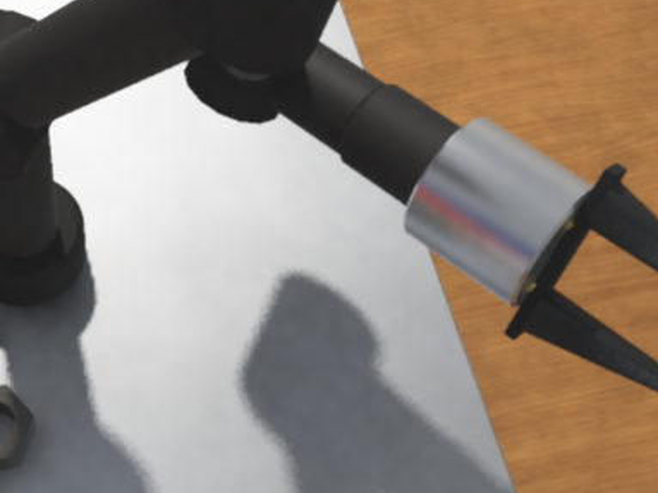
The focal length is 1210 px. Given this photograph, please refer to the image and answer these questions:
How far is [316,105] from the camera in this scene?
0.56 m

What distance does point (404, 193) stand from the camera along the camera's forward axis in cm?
55.0

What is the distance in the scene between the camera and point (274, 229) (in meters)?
0.70

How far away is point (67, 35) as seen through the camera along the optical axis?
446 millimetres
